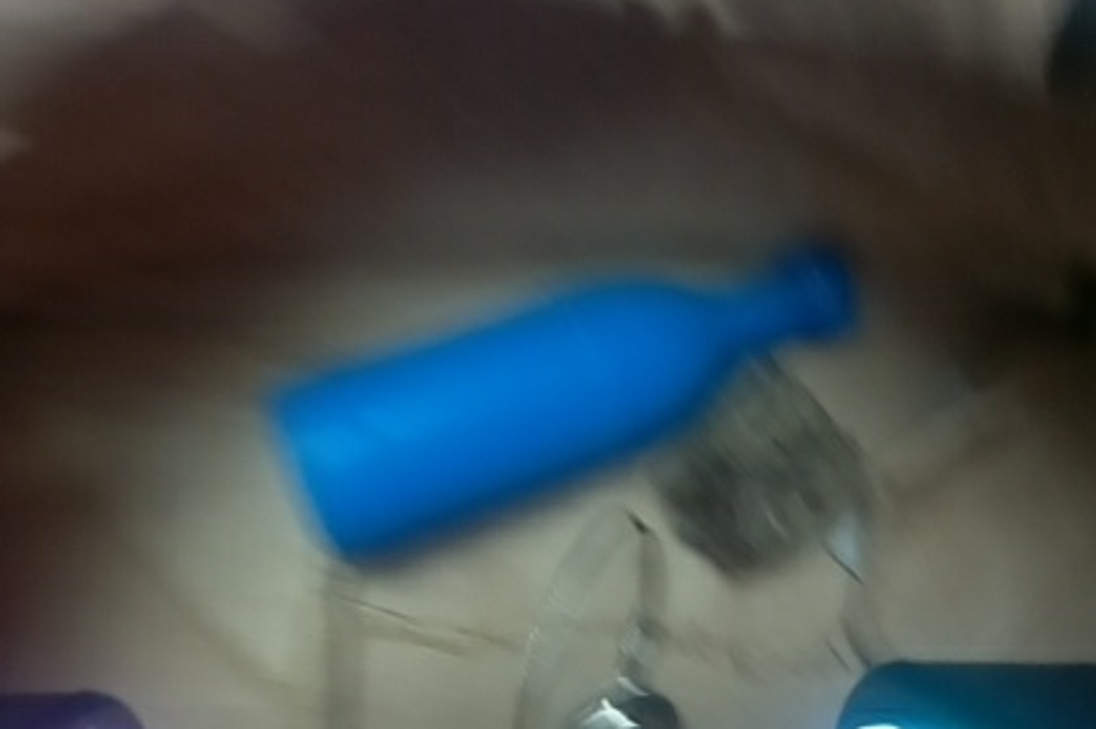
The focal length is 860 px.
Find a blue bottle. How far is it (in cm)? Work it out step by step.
Pixel: (414, 440)
Endpoints: (542, 304), (608, 461)
Apparent size = sqrt((608 - 542)**2 + (461 - 304)**2) = 170 px
Actual size ~ 3.0 cm
Depth = focal length * actual size / apparent size = 860 * 3.0 / 170 = 15.2 cm
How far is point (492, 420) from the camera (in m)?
0.144
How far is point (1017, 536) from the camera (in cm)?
16.1
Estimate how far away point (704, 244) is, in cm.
17.0
